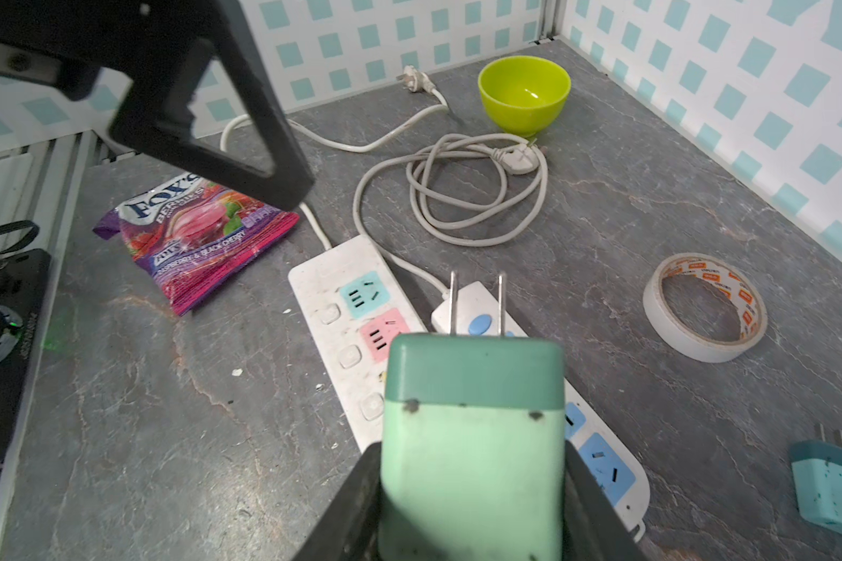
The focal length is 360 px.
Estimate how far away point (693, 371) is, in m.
0.299
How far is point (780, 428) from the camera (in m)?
0.274
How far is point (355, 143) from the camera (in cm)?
46.7
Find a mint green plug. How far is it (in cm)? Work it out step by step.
Position in the image: (473, 429)
Opposite edges: (382, 452), (563, 458)
Apparent span = sqrt((563 - 382)^2 + (458 - 452)^2) = 181 px
Physical span ≈ 4.3 cm
Depth = focal length * physical span / apparent span = 360 * 4.3 / 181 = 8.6 cm
